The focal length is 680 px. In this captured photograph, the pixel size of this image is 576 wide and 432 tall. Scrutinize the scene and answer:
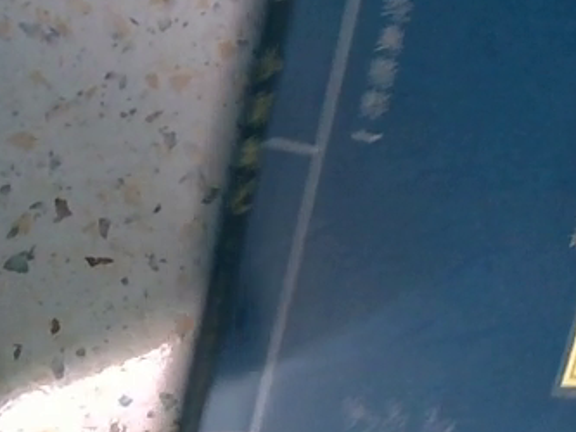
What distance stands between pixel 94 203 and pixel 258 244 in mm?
27

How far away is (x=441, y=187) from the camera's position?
12.5cm

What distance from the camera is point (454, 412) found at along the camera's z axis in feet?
0.455

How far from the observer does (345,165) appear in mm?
113

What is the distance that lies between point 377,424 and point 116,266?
0.196ft

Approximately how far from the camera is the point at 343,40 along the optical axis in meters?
0.109

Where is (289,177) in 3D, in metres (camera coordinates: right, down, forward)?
(0.000, -0.006, 0.109)

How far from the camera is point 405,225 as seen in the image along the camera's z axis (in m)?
0.122

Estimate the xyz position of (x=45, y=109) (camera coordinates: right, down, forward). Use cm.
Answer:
(-3.4, -1.5, 9.3)

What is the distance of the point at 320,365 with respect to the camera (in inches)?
4.68

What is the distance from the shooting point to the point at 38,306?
0.098 m

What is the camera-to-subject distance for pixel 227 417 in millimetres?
112

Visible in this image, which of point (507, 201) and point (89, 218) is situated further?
point (507, 201)

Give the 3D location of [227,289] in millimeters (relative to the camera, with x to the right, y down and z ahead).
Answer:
(-10, 12, 109)

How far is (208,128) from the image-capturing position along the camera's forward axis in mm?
107

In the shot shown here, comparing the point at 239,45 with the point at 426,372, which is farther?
the point at 426,372

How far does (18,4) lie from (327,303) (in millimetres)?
68

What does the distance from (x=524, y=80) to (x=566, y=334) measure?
0.191 ft

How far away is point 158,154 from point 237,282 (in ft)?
0.079

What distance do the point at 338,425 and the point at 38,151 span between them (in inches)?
2.85

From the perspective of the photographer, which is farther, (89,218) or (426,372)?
(426,372)
